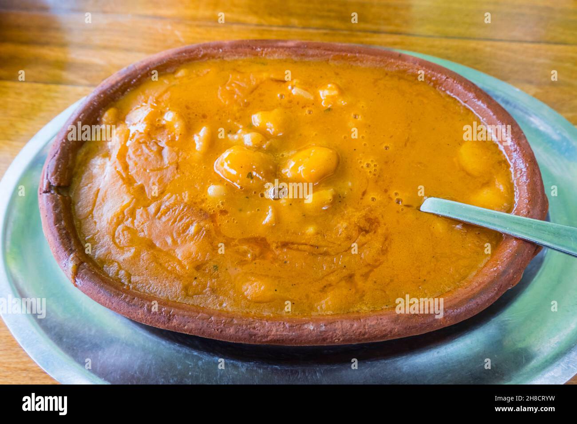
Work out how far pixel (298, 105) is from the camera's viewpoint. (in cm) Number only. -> 29.6
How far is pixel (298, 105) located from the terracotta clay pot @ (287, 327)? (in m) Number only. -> 0.109
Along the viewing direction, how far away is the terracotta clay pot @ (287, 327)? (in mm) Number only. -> 238
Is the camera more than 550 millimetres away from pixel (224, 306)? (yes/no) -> No.
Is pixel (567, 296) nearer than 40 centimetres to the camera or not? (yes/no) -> Yes.
